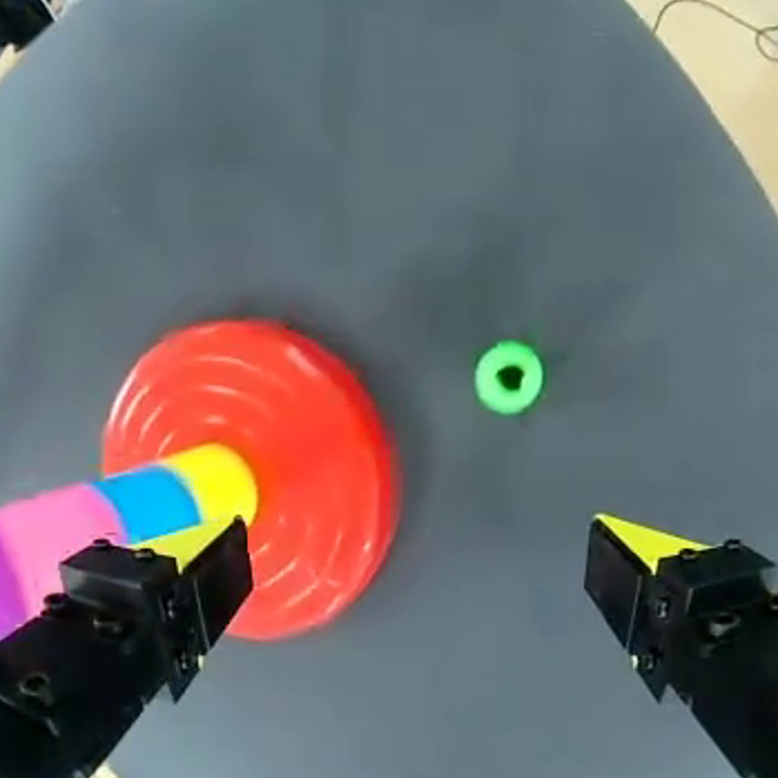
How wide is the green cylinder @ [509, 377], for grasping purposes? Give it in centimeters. approx. 2.5 cm
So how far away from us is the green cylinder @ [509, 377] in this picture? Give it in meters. approx. 0.174 m
